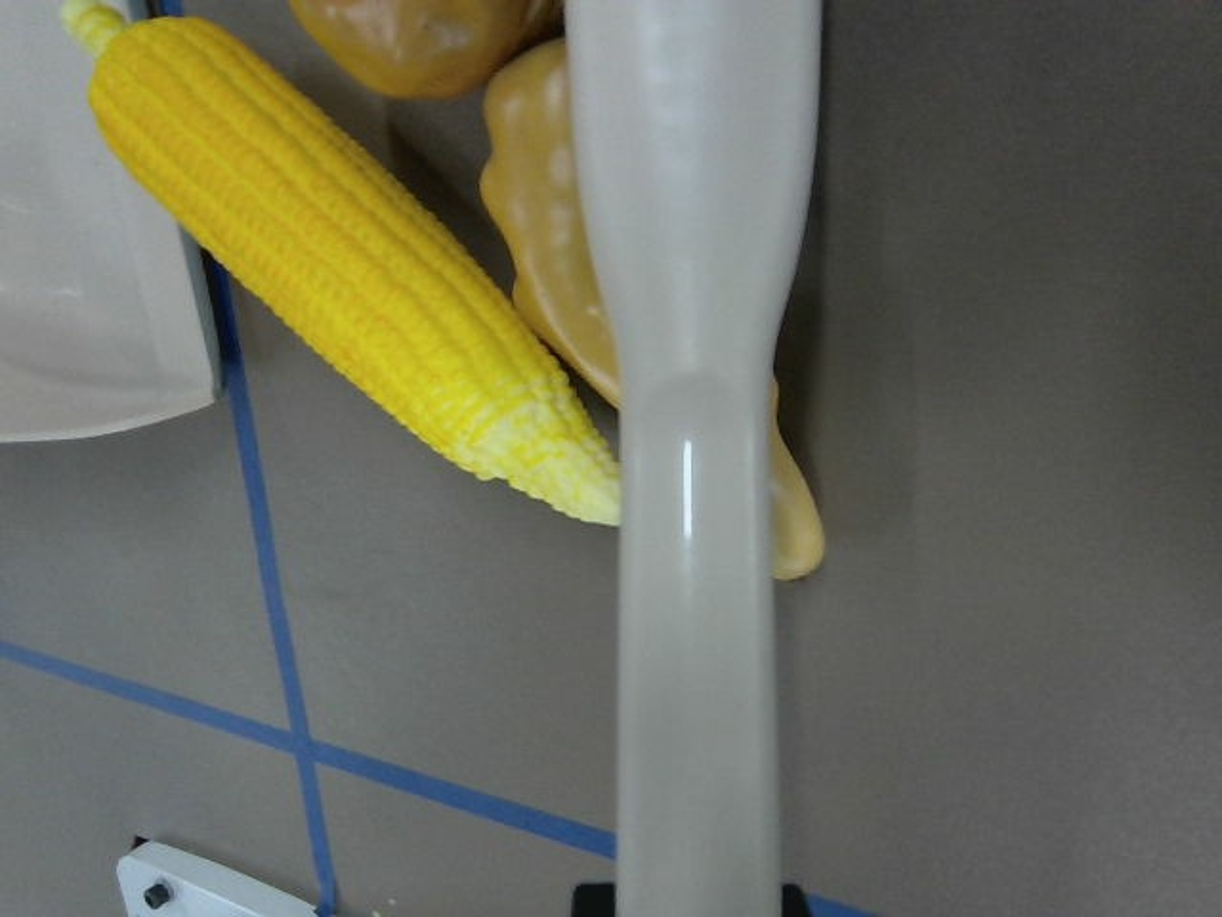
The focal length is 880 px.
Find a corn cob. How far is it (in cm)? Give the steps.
Location: (277, 191)
Endpoints: (284, 322), (408, 192)
Size in the image = sqrt((408 - 284)^2 + (322 - 192)^2) = 180 px
Real size: about 4.6 cm
Depth = focal length * real size / size in the image = 880 * 4.6 / 180 = 22.5 cm
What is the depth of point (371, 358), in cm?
21.6
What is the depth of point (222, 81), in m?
0.225
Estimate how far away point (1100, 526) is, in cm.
18.8
